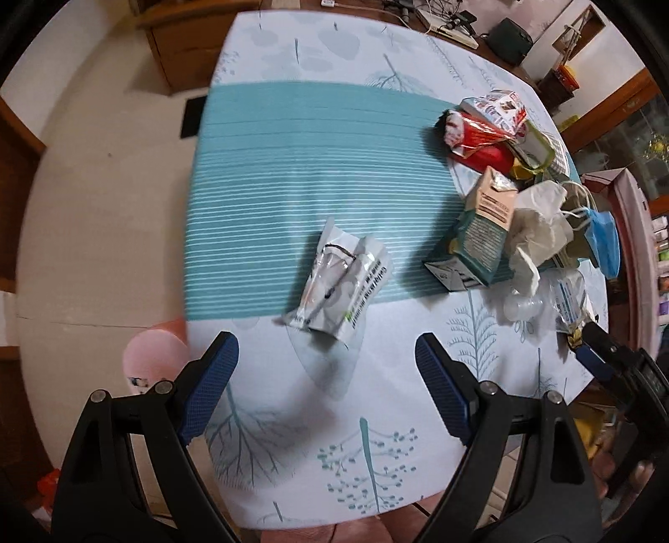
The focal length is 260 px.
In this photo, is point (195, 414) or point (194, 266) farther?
point (194, 266)

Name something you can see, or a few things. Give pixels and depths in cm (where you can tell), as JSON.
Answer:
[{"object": "blue mask", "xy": [604, 238]}, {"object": "pink stool", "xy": [154, 355]}, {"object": "green carton", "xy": [472, 238], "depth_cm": 16.6}, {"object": "wooden cabinet", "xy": [184, 46]}, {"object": "silver-white wrapper", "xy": [338, 284], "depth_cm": 17.6}, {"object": "leaf-print tablecloth", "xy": [292, 422], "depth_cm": 16.6}]

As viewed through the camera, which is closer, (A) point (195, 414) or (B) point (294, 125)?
(A) point (195, 414)

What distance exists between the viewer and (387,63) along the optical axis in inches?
10.38

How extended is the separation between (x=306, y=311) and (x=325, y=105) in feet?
0.660

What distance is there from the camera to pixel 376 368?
7.24 inches

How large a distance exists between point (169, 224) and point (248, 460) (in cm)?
88.1

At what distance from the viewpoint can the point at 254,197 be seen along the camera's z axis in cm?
19.5

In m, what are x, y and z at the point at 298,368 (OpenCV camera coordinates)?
(-0.021, 0.076, 0.175)

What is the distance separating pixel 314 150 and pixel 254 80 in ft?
0.402

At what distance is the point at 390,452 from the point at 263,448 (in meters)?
0.106

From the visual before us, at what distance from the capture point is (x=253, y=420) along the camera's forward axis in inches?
6.35

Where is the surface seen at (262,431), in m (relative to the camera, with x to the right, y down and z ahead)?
(-0.049, 0.128, 0.161)

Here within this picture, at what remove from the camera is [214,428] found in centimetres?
15.4

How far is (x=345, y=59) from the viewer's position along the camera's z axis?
25.2 cm

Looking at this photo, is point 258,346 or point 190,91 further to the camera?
point 190,91

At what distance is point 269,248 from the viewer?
18.9cm

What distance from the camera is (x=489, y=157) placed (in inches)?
8.50
